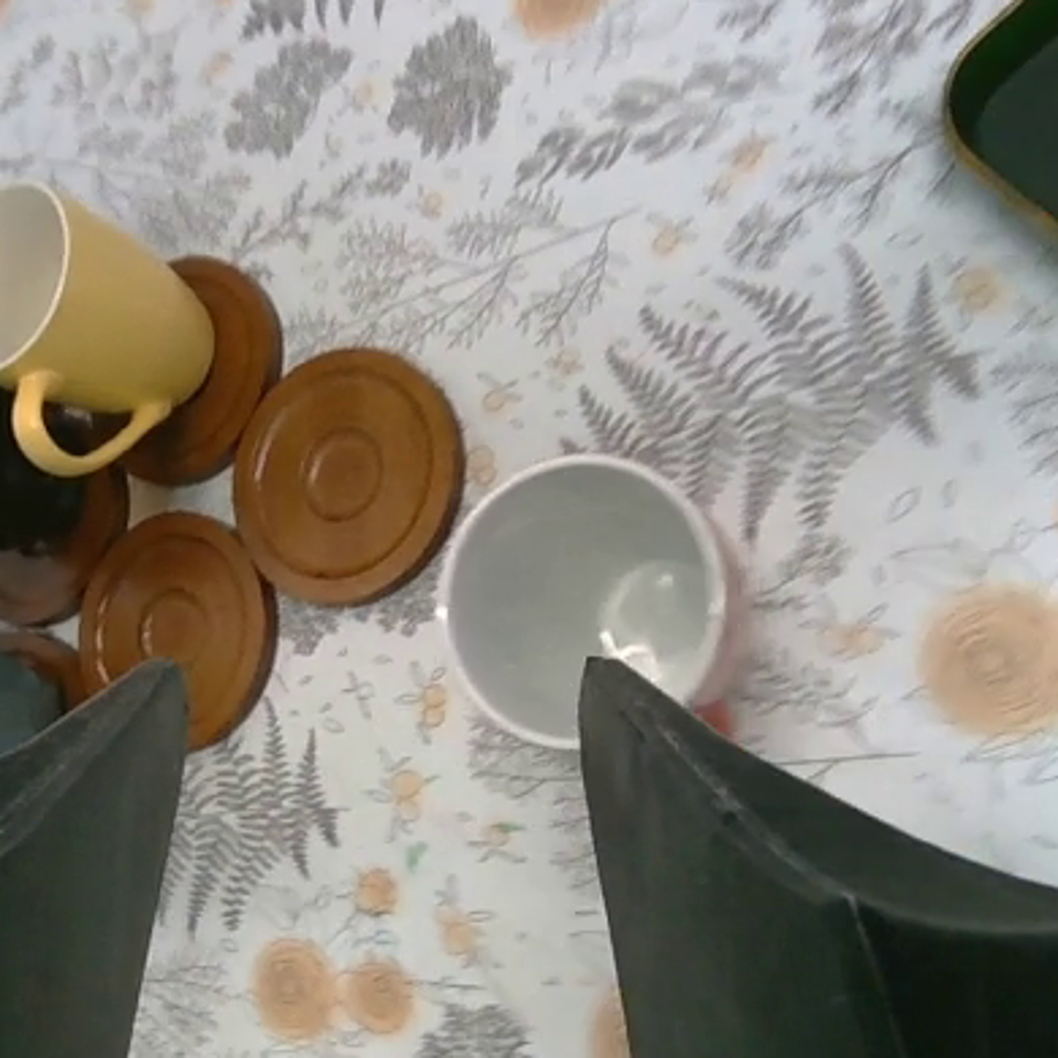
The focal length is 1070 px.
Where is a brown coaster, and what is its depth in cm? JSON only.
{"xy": [351, 448], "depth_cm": 45.0}
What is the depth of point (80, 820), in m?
0.100
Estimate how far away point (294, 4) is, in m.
0.514
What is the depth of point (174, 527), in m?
0.485
